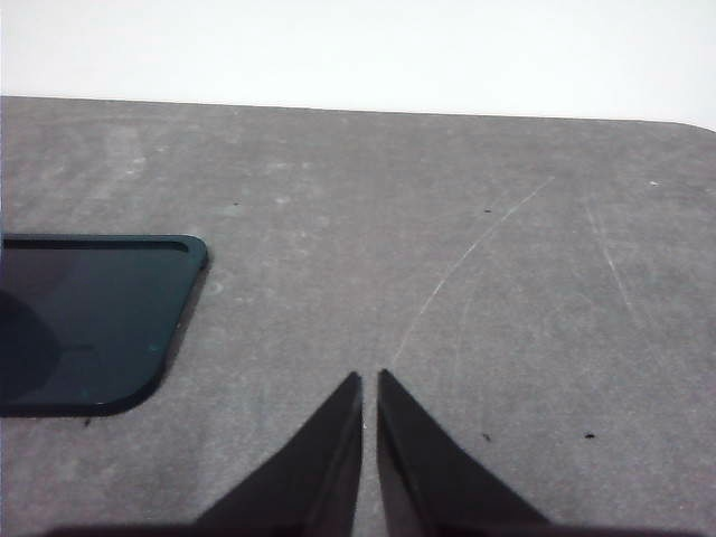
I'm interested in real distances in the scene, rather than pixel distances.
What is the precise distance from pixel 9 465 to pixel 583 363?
30.2 centimetres

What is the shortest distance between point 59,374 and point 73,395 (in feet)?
0.070

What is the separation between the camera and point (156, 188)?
0.466 m

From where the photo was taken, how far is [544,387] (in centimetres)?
28.4

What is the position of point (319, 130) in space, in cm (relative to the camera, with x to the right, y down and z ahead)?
(-5.8, -16.8, 61.8)

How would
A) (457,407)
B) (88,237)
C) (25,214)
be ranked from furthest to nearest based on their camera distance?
(25,214)
(88,237)
(457,407)

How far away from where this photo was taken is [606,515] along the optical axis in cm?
22.3

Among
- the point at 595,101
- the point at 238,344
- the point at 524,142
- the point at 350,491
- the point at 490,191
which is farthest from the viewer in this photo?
the point at 595,101

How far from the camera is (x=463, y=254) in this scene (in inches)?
15.63

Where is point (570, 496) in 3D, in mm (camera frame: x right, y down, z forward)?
(92, 104, 230)

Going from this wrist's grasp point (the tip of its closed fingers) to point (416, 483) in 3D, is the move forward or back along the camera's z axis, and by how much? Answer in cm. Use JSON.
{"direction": "back", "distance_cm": 4.8}

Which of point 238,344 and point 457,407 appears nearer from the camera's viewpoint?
point 457,407

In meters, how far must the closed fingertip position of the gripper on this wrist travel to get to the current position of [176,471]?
0.151

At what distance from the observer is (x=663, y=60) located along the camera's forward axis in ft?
2.144

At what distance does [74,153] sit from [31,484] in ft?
1.306

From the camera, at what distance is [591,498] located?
0.230 m

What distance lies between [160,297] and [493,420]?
21.8 cm

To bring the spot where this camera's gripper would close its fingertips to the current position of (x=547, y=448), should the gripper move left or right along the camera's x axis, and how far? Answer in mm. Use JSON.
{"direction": "right", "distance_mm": 88}

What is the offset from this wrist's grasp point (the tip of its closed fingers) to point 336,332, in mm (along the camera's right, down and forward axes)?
(-20, 11, 190)

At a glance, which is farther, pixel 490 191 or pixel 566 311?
pixel 490 191

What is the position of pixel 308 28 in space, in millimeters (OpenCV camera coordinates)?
(-73, -298, 632)

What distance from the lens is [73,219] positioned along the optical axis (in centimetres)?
41.1

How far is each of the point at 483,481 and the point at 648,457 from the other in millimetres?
221

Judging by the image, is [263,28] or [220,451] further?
[263,28]

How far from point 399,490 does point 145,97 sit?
0.713 meters

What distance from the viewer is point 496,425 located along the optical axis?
26.0 cm

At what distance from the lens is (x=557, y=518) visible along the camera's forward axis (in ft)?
0.725
